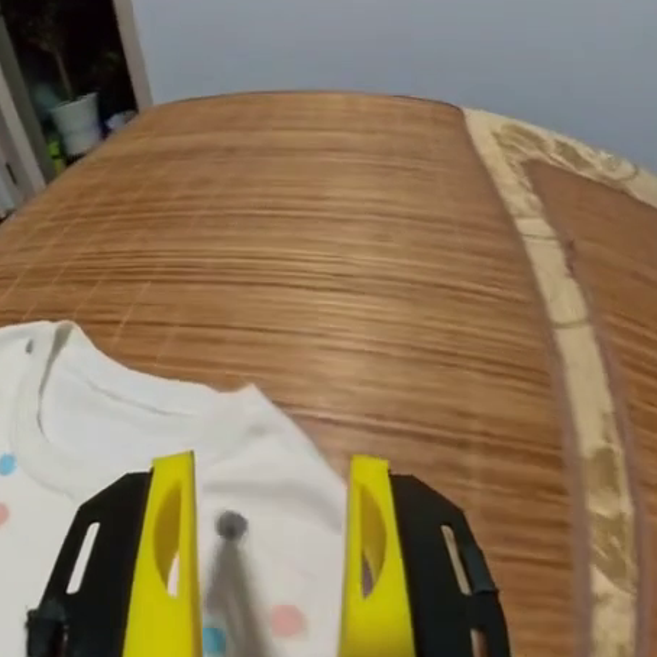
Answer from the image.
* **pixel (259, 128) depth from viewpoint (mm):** 910
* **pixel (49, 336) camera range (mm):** 372
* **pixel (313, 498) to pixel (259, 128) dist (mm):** 884
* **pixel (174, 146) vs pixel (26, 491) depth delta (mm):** 594
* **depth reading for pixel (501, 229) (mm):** 569
